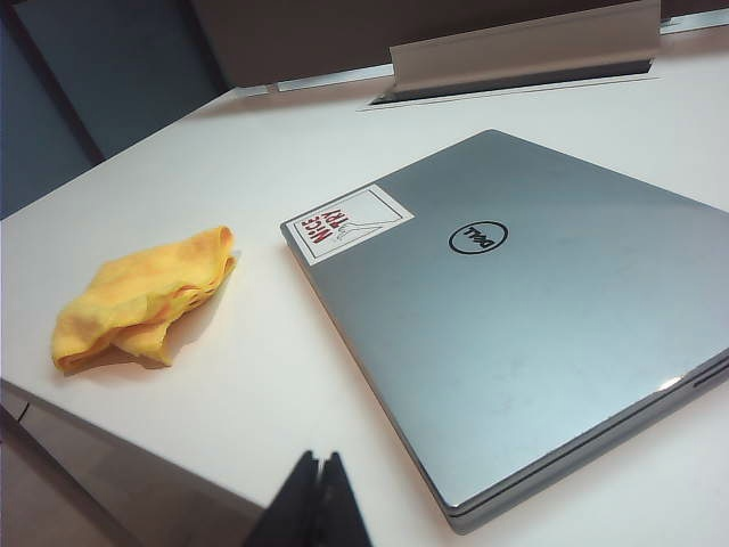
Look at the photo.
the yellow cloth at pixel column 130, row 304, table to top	41 millimetres
